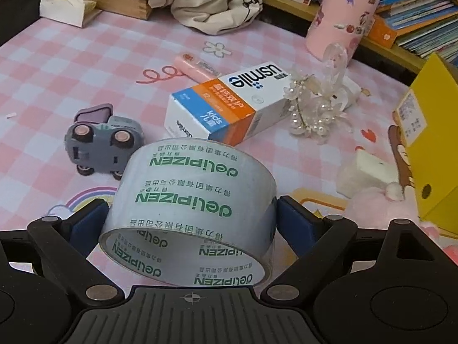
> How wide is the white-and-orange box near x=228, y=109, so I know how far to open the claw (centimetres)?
Best guess: 6.3 centimetres.
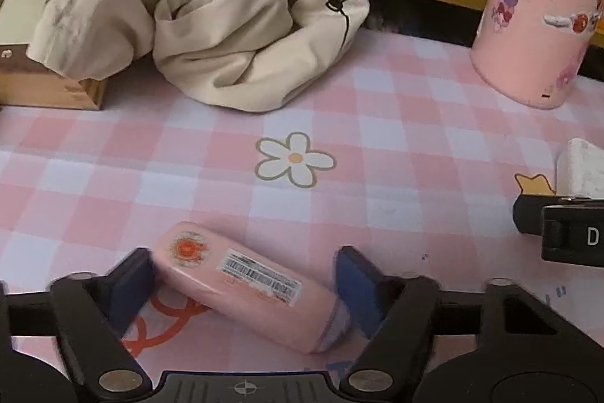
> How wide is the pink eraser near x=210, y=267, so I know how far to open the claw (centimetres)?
Best guess: 2.4 centimetres.
